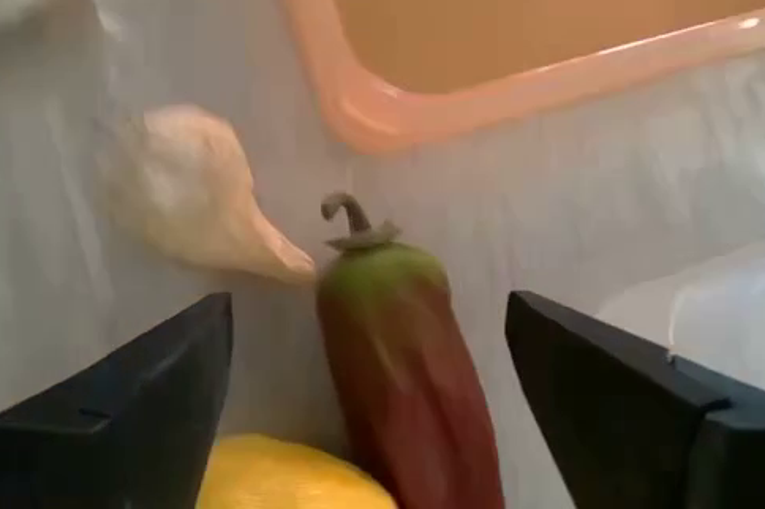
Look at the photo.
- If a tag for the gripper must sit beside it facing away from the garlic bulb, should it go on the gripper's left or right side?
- Right
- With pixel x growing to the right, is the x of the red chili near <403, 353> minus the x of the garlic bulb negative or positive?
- Positive
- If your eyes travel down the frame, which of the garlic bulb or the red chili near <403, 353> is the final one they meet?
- The red chili
